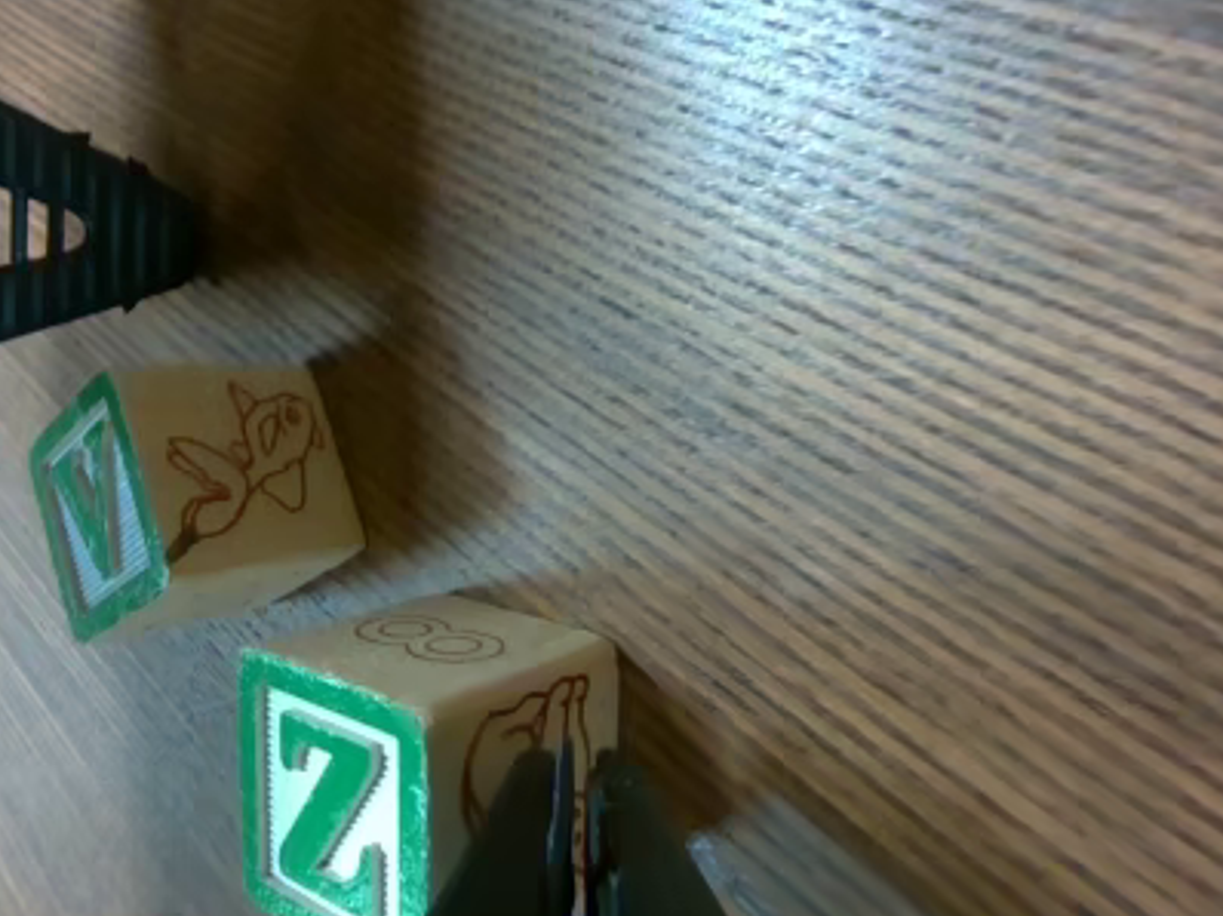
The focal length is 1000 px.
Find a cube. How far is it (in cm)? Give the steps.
Pixel: (195, 499)
Endpoints: (43, 524), (332, 451)
Span in the image = √((332 - 43)² + (524 - 451)²) = 298 px
Real span ≈ 4.0 cm
Distance = focal length × real span / span in the image = 1000 × 4.0 / 298 = 13.4 cm
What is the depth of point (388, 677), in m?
0.101
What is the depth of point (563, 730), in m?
0.107
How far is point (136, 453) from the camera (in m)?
0.121
